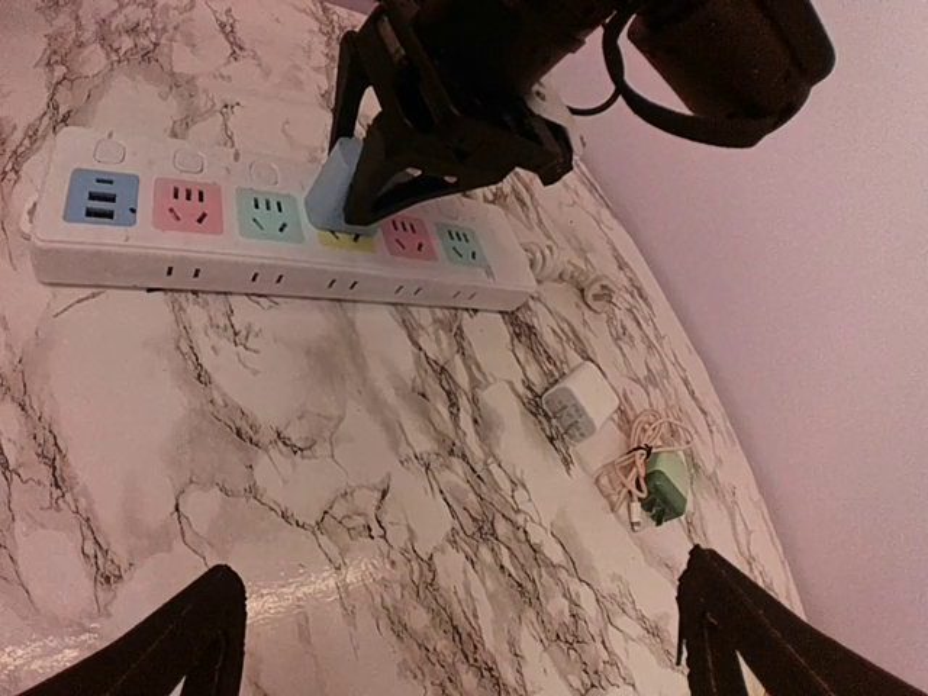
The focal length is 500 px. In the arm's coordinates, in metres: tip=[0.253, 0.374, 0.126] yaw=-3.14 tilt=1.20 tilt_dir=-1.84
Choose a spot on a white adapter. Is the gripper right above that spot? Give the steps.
White adapter: at (577, 402)
Spot straight below the gripper: (286, 626)
Gap right in the image: about 0.159 m
Gap up in the image: about 0.144 m
Image right, in the arm's axes = (cos(yaw), sin(yaw)) = (cos(-3.14), sin(-3.14)) = (-1.000, -0.002)
Image up, in the arm's axes = (-sin(yaw), cos(yaw)) = (0.002, -1.000)
Move = gap right * image right + gap up * image up = 0.159 * (-1.000, -0.002) + 0.144 * (0.002, -1.000) = (-0.159, -0.144) m
New position = tip + move = (0.253, 0.374) + (-0.159, -0.144) = (0.094, 0.230) m
Length of the move = sqrt((-0.159)^2 + (-0.144)^2) = 0.215 m
Lined up (within 0.02 m)? 0.215 >= 0.02, so no
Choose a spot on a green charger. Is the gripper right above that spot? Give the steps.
Green charger: at (664, 486)
Spot straight below the gripper: (286, 626)
Gap right in the image: about 0.243 m
Gap up in the image: about 0.101 m
Image right, in the arm's axes = (cos(yaw), sin(yaw)) = (cos(-3.14), sin(-3.14)) = (-1.000, -0.002)
Image up, in the arm's axes = (-sin(yaw), cos(yaw)) = (0.002, -1.000)
Move = gap right * image right + gap up * image up = 0.243 * (-1.000, -0.002) + 0.101 * (0.002, -1.000) = (-0.243, -0.101) m
New position = tip + move = (0.253, 0.374) + (-0.243, -0.101) = (0.010, 0.273) m
Length of the move = sqrt((-0.243)^2 + (-0.101)^2) = 0.263 m
Lined up (within 0.02 m)? 0.263 >= 0.02, so no
